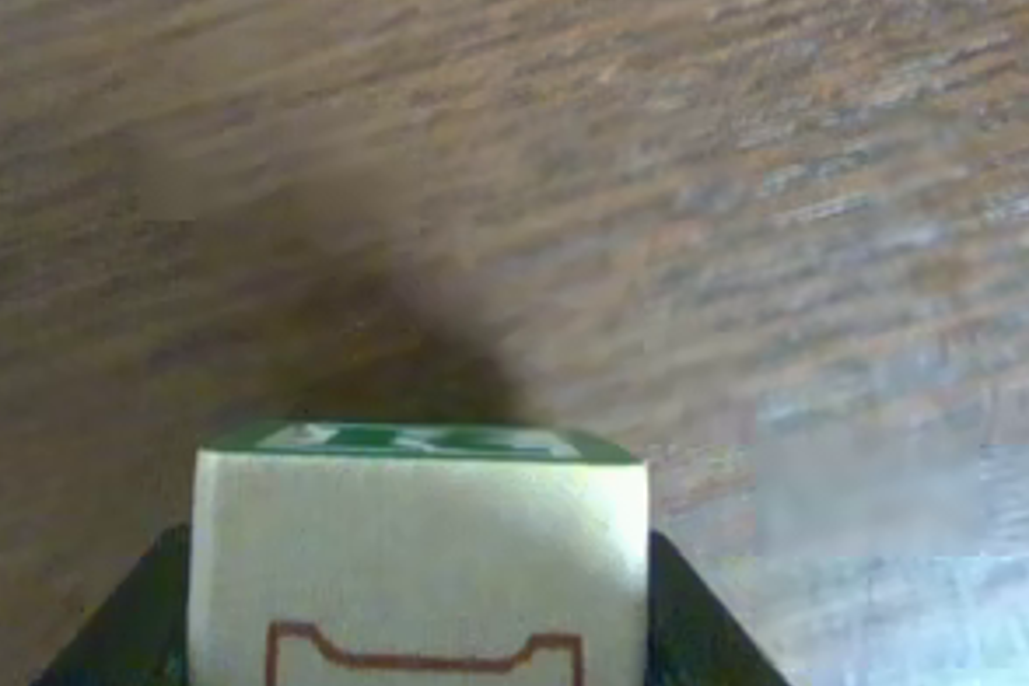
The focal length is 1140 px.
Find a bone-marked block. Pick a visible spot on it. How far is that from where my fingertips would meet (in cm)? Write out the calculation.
Where the fingertips would meet: at (407, 592), depth: about 9.5 cm
Bone-marked block: at (414, 600), depth: about 7.4 cm
Ahead = object depth - fingertip depth = 7.4 - 9.5 = -2.1 cm
Right of the fingertips: about 0.0 cm
Down from the fingertips: about -0.7 cm
Distance = sqrt(ahead^2 + right^2 + down^2) = sqrt((-2.1)^2 + 0.0^2 + (-0.7)^2) = 2.2 cm
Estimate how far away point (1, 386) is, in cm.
11.1
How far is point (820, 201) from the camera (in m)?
0.113
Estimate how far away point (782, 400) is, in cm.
11.1
